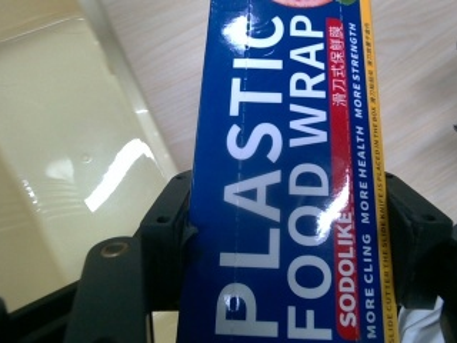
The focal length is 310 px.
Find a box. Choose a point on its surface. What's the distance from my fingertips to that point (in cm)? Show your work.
Where the fingertips would meet: at (278, 192), depth: about 11.4 cm
Box: at (287, 282), depth: about 7.9 cm
Ahead = object depth - fingertip depth = 7.9 - 11.4 = -3.5 cm
Right of the fingertips: about 0.0 cm
Down from the fingertips: about 2.1 cm
Total distance = sqrt(ahead^2 + right^2 + down^2) = sqrt((-3.5)^2 + 0.0^2 + 2.1^2) = 4.1 cm
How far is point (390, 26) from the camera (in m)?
0.398
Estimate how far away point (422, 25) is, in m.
0.406
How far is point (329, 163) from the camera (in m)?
0.088
